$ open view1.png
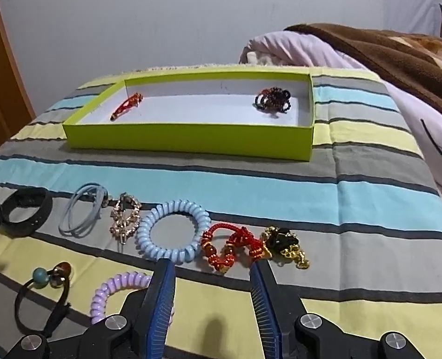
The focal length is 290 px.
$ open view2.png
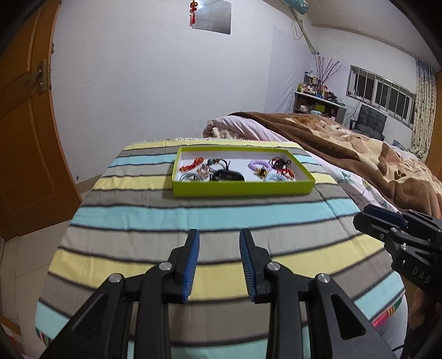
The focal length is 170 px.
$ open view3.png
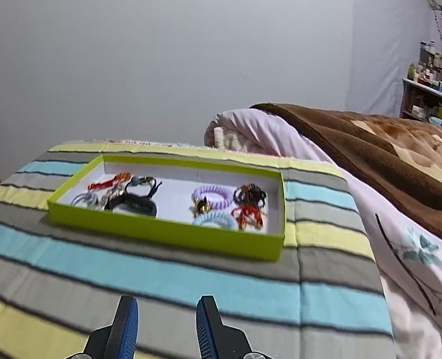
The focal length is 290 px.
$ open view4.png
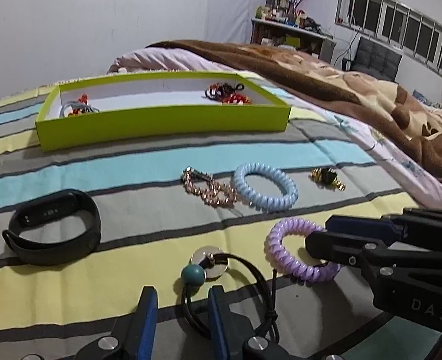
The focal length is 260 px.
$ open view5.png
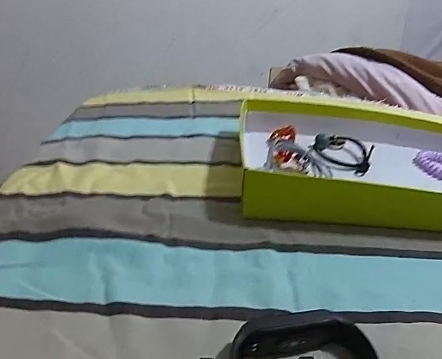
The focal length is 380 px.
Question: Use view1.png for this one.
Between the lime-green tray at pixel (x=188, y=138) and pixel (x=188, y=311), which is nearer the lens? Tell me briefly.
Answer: That's pixel (x=188, y=311).

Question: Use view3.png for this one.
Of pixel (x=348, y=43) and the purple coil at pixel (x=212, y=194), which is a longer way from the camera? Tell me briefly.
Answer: Pixel (x=348, y=43), by depth.

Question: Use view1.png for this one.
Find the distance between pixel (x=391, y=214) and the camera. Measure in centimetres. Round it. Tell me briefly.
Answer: Looks like 18cm.

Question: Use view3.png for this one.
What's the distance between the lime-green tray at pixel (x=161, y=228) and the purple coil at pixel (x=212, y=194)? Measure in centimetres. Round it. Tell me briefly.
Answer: Looks like 12cm.

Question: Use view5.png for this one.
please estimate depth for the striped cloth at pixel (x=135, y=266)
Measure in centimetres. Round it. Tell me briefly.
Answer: 20cm from the camera.

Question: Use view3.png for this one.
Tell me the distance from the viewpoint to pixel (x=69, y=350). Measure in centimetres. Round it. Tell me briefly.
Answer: That's 17cm.

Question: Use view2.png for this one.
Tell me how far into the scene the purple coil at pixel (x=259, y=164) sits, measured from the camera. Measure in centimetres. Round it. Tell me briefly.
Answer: The depth is 40cm.

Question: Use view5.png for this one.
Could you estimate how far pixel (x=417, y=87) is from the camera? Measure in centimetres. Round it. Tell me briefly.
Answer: Approximately 62cm.

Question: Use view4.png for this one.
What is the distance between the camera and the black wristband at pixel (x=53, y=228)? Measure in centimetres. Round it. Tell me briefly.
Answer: Depth: 14cm.

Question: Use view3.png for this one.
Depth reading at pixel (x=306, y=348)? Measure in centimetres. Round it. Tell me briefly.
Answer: 20cm, roughly.

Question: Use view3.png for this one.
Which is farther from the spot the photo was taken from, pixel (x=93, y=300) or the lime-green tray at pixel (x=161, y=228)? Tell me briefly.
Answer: That's the lime-green tray at pixel (x=161, y=228).

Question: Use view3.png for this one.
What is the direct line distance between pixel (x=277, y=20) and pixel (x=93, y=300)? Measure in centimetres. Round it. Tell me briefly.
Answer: That's roughly 159cm.

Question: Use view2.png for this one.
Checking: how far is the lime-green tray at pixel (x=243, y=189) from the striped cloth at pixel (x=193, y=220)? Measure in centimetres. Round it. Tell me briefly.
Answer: Looks like 10cm.

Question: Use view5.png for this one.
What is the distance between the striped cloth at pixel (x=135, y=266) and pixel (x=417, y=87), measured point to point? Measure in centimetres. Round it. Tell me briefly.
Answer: Around 62cm.

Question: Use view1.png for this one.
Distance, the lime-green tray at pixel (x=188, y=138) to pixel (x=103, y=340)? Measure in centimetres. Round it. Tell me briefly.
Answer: Around 21cm, point to point.

